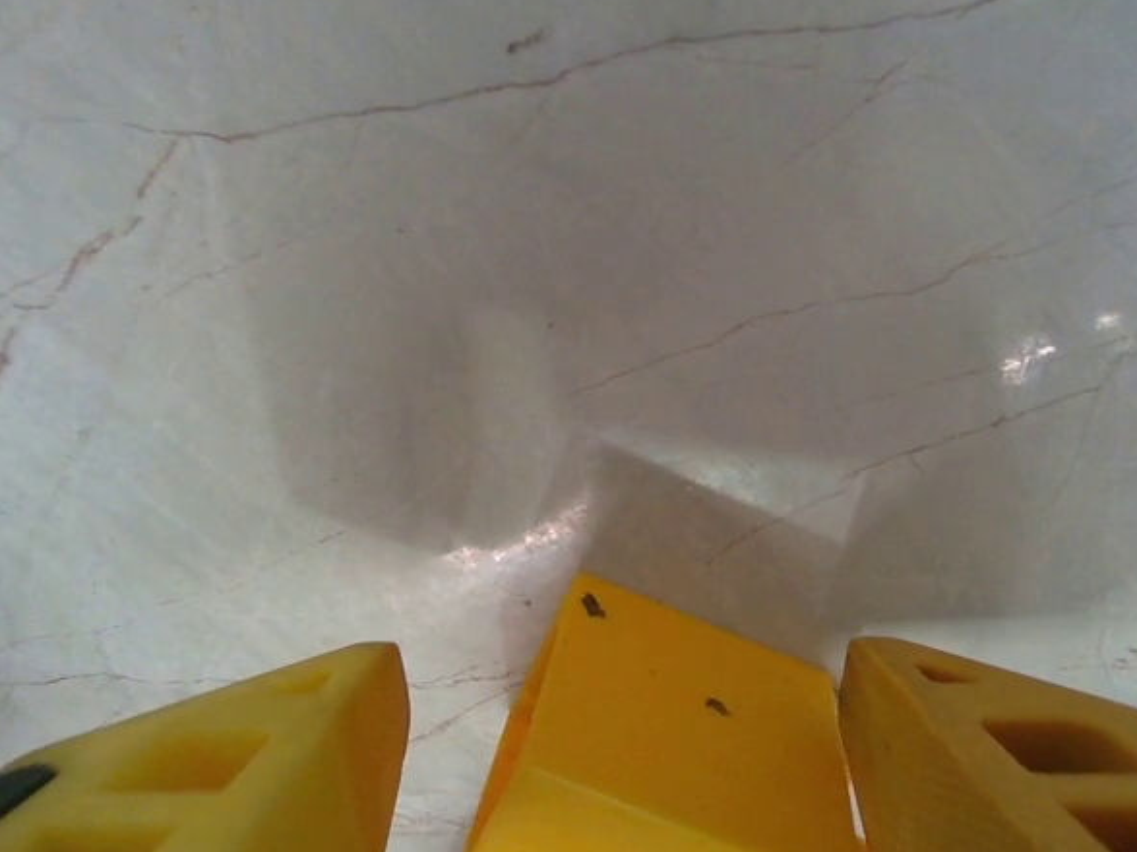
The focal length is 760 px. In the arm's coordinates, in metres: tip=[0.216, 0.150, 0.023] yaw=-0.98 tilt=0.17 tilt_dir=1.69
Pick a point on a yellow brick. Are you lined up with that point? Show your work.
Yellow brick: at (667, 694)
Spot straight below the gripper: (621, 682)
Error right in the picture ≈ 0.006 m
Error up in the picture ≈ 0.001 m
Picture right, in the arm's axes = (cos(yaw), sin(yaw)) = (cos(-0.98), sin(-0.98)) = (0.557, -0.830)
Picture up, in the arm's axes = (-sin(yaw), cos(yaw)) = (0.830, 0.557)
Move = error right · picture right + error up · picture up = 0.006 · (0.557, -0.830) + 0.001 · (0.830, 0.557) = (0.004, -0.004) m
New position = tip + move = (0.216, 0.150) + (0.004, -0.004) = (0.220, 0.146) m
Distance to move = √(0.004² + (-0.004)²) = 0.006 m
Lined up (within 0.02 m)? 0.006 < 0.02, so yes
